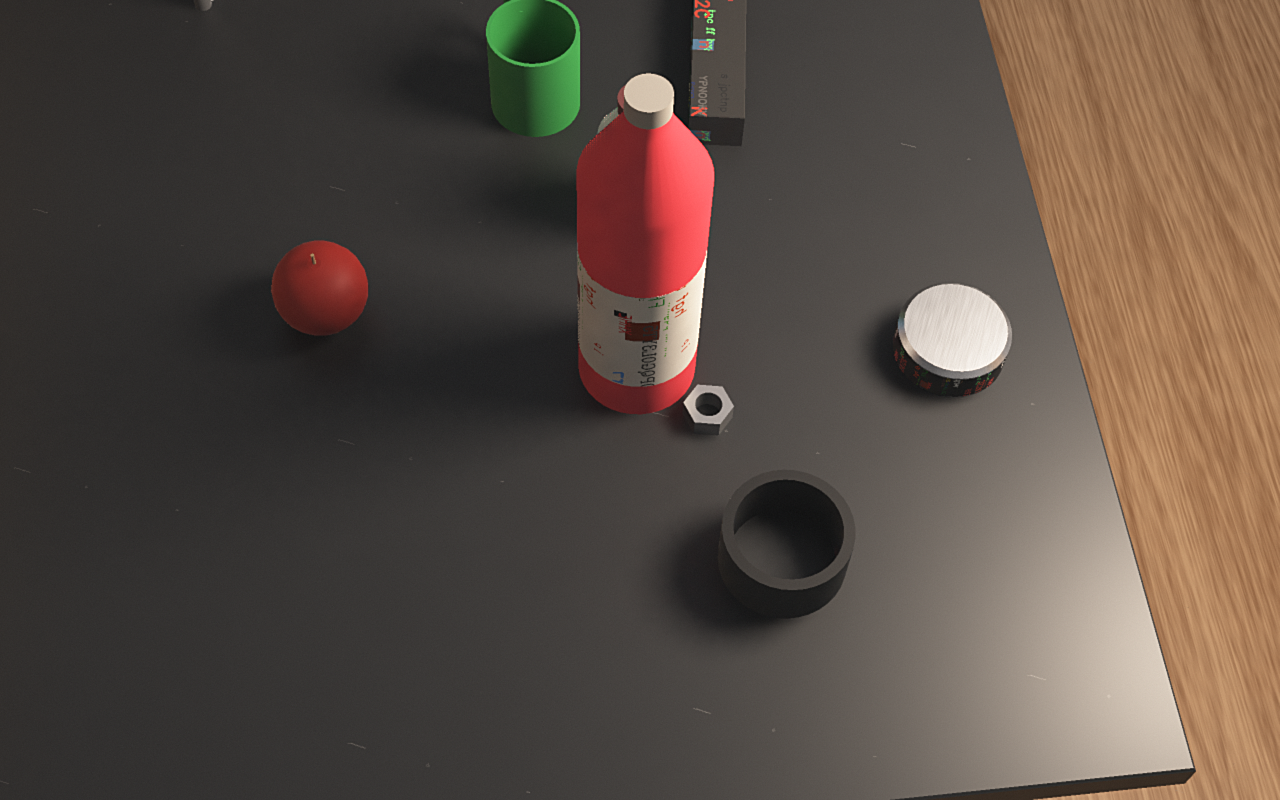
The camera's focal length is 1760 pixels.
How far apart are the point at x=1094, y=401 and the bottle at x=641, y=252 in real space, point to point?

1.25 metres

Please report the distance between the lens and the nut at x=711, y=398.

1.30 metres

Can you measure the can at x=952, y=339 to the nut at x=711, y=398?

0.18 metres

